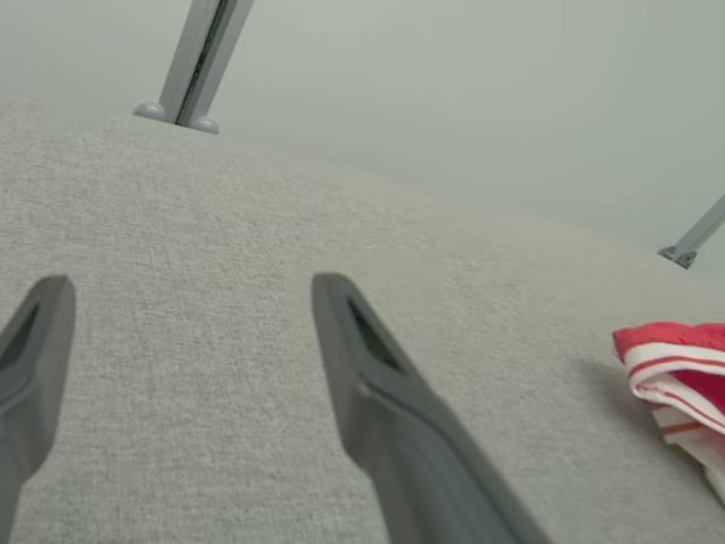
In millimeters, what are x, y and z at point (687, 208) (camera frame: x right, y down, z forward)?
(580, -118, 1245)

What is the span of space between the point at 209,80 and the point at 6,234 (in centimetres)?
55.5

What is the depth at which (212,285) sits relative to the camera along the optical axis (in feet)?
0.81

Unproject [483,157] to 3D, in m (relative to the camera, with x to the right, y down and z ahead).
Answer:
(0.178, -0.176, 0.973)

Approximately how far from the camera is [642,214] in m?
1.21

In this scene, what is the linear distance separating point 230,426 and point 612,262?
44.5 centimetres

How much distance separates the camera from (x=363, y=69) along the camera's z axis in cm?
79.0

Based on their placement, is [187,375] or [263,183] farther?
[263,183]

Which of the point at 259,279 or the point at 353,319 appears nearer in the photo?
the point at 353,319

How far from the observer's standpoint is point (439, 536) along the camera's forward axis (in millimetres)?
69

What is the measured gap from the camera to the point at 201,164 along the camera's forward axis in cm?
34.0

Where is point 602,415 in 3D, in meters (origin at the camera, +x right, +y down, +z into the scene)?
(0.113, 0.069, 0.326)

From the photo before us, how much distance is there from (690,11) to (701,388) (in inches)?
31.35

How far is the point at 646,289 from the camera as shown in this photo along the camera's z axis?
54.2cm

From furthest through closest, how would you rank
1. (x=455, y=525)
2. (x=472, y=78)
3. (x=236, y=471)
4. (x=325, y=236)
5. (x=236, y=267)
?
1. (x=472, y=78)
2. (x=325, y=236)
3. (x=236, y=267)
4. (x=236, y=471)
5. (x=455, y=525)

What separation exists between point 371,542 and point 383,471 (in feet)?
0.42

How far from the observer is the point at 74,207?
0.798ft

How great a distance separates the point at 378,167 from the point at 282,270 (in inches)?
25.32

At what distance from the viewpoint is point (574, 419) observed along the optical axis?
309 mm

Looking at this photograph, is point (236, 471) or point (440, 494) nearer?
point (440, 494)

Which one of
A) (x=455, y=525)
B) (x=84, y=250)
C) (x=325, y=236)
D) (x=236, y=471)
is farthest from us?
(x=325, y=236)

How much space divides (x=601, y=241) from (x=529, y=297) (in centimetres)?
24.1

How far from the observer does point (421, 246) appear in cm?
38.3
